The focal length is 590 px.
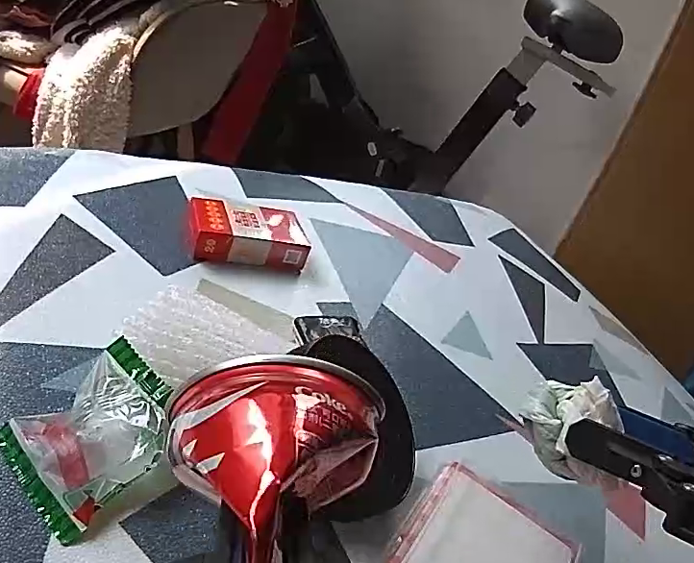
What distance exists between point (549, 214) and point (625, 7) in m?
0.539

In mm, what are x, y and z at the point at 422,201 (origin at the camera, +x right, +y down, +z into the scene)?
(91, -96, 700)

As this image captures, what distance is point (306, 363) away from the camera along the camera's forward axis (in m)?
0.131

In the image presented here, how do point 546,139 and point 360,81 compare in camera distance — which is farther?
point 360,81

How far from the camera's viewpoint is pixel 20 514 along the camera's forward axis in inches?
8.30

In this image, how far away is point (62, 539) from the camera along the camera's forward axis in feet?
0.688

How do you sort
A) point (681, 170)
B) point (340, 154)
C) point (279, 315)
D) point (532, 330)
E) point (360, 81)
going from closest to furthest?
point (279, 315) → point (532, 330) → point (681, 170) → point (340, 154) → point (360, 81)

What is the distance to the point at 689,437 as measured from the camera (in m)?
0.259

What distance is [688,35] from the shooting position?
2.171ft

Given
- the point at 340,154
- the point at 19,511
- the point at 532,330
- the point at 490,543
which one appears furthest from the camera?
the point at 340,154

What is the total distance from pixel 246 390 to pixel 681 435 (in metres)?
0.241

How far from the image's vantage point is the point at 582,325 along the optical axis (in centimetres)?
58.8

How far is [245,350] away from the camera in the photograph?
28.6 centimetres

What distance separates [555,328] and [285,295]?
283 millimetres

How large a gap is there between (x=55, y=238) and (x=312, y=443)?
1.124ft

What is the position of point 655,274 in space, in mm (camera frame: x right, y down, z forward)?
(453, -24, 786)

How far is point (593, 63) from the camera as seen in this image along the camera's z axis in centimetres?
113.5

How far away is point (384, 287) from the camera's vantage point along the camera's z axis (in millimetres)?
490

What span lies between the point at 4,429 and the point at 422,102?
1.349 m

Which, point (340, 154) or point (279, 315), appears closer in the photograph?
point (279, 315)

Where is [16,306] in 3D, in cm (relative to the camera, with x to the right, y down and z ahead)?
(-19.5, 1.1, 31.3)

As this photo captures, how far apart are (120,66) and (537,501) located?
2.361 ft

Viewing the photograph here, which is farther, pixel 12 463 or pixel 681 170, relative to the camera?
pixel 681 170
